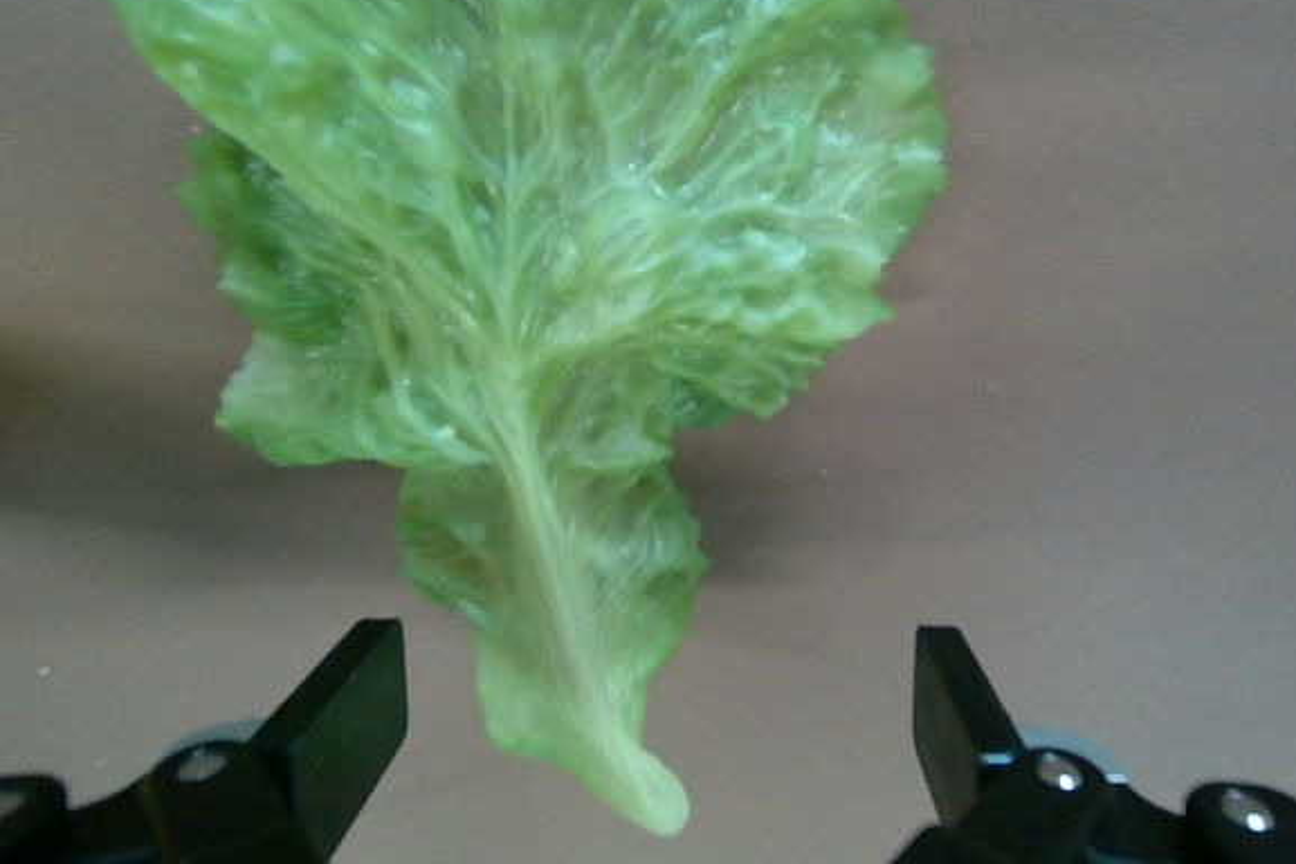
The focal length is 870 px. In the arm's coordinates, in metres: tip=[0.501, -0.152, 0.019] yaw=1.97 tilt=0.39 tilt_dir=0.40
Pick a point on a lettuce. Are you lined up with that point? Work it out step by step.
Lettuce: pixel (571, 155)
Where the gripper would land: (667, 630)
Gap right in the image ≈ -0.011 m
Gap up in the image ≈ 0.093 m
Image right, in the arm's axes = (cos(yaw), sin(yaw)) = (cos(1.97), sin(1.97)) = (-0.389, 0.921)
Image up, in the arm's axes = (-sin(yaw), cos(yaw)) = (-0.921, -0.389)
Move = gap right × image right + gap up × image up = -0.011 × (-0.389, 0.921) + 0.093 × (-0.921, -0.389) = (-0.081, -0.046) m
Goal = tip + move = (0.501, -0.152) + (-0.081, -0.046) = (0.420, -0.198) m
Length of the move = √((-0.081)² + (-0.046)²) = 0.093 m
Lined up (within 0.02 m)? 0.093 ≥ 0.02, so no
